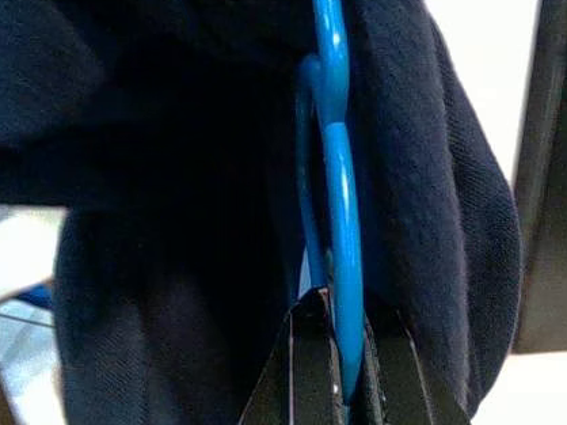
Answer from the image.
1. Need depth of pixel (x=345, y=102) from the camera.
0.079m
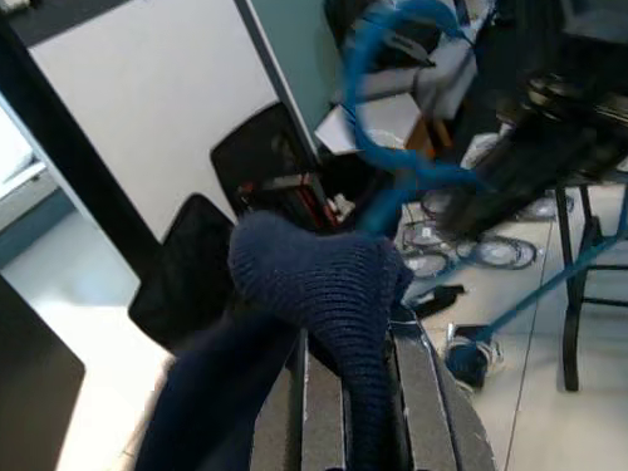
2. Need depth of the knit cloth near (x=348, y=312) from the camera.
0.079m
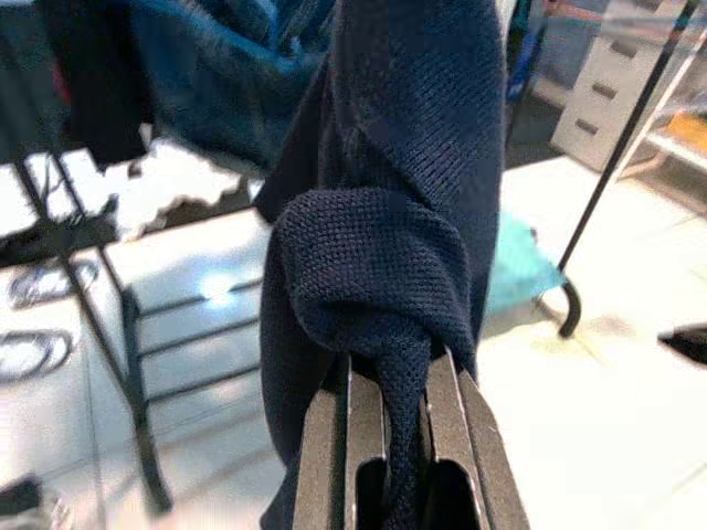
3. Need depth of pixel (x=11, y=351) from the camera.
0.980m
